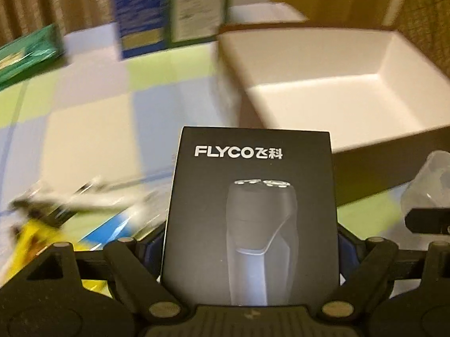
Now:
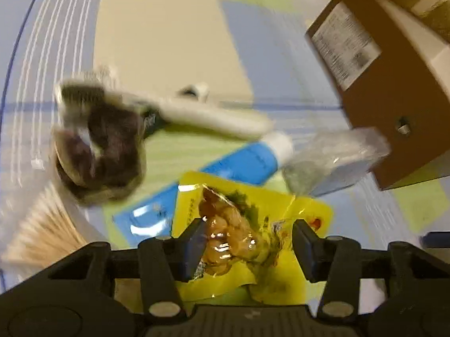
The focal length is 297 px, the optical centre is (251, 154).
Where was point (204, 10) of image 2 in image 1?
[117, 110]
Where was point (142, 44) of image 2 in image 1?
[68, 156]
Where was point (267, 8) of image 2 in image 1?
[178, 82]
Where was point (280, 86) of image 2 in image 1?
[169, 155]
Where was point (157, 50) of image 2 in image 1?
[77, 157]
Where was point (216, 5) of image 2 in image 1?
[128, 100]
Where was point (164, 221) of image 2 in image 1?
hidden
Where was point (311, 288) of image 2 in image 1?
hidden
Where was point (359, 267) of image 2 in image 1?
on the gripper
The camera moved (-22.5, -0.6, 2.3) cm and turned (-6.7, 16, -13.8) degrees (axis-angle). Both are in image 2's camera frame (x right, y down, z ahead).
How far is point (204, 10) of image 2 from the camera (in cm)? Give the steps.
Match in image 1: (117, 110)
Lens distortion: too large to triangulate
Depth ≈ 30.7 cm
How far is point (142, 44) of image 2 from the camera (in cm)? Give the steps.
Match in image 1: (68, 156)
Lens distortion: too large to triangulate
Depth ≈ 23.9 cm
